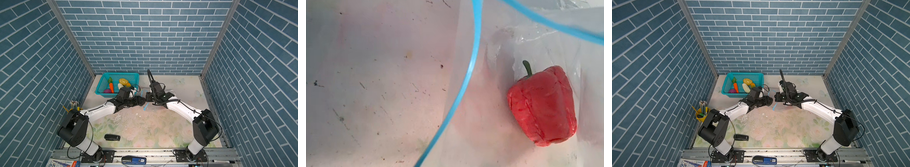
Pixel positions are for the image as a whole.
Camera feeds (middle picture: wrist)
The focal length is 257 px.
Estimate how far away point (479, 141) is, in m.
0.255
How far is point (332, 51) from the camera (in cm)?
17.8
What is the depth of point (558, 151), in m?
0.348
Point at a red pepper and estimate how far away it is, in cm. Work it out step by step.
Pixel: (542, 104)
Edge pixels: (509, 106), (573, 98)
Size in the image = √((573 - 509)² + (106 - 98)²) = 64 px
Physical size ≈ 6.4 cm
Distance from the camera = focal length × physical size / size in the image = 257 × 6.4 / 64 = 25.7 cm
